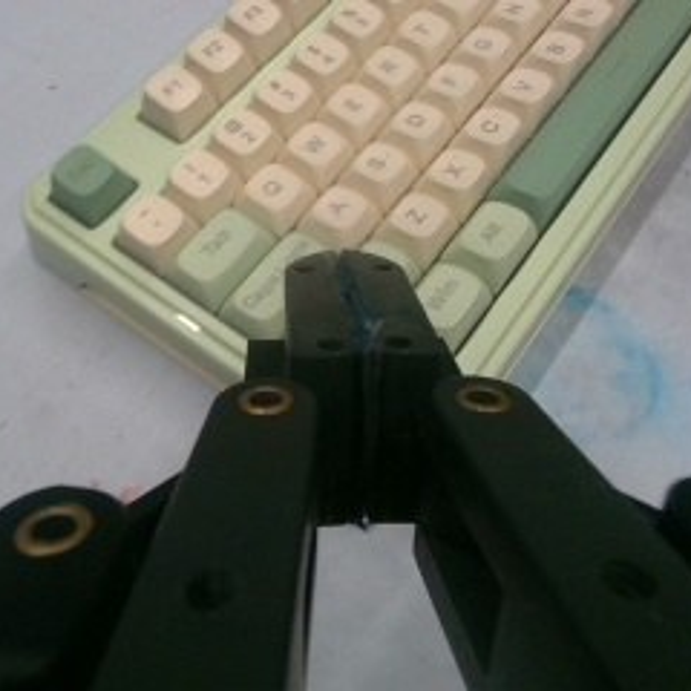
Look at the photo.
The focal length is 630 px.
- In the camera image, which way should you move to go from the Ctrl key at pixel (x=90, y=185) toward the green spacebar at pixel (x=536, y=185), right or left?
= right
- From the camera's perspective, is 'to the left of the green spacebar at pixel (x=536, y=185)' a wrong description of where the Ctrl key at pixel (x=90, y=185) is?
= no
